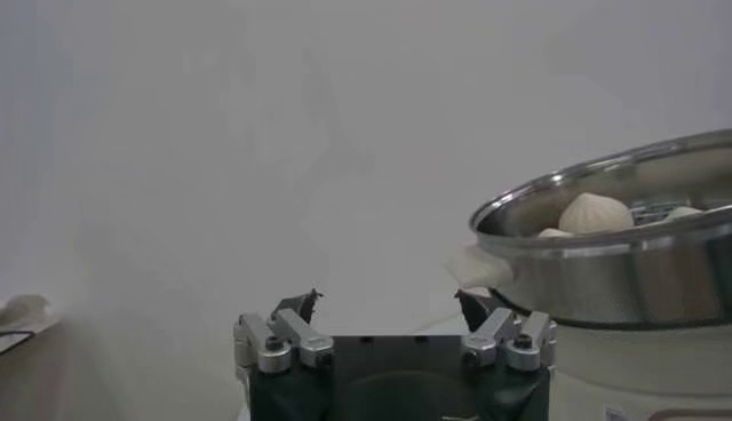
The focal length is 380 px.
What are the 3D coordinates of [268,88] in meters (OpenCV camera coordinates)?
(-0.163, -0.202, 0.614)

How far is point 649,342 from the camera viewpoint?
0.272m

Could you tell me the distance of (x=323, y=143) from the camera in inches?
24.92

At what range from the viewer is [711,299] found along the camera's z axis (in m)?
0.245

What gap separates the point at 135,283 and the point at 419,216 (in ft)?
1.639

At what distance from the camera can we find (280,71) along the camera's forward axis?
2.007 ft

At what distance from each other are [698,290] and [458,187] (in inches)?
16.84

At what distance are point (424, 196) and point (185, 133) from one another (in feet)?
1.353

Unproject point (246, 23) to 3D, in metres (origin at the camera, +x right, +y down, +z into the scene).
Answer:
(-0.194, -0.302, 0.598)

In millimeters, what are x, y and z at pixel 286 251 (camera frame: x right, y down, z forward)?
(-141, 68, 655)

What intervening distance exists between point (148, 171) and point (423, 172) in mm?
459

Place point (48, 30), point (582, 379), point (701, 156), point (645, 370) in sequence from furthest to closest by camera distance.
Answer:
point (48, 30) > point (701, 156) > point (582, 379) > point (645, 370)

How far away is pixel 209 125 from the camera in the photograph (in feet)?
2.016

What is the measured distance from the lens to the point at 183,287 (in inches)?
25.43

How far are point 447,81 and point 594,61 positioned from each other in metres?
0.246

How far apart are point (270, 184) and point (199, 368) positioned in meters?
0.356

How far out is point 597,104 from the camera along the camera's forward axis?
63.5 cm

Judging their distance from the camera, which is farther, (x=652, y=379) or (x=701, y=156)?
(x=701, y=156)

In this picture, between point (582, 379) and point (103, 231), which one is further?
point (103, 231)

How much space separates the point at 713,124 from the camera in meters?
0.644

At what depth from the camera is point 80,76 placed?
0.587 m

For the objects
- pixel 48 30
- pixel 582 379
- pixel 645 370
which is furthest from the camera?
pixel 48 30

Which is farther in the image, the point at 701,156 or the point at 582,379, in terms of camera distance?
the point at 701,156
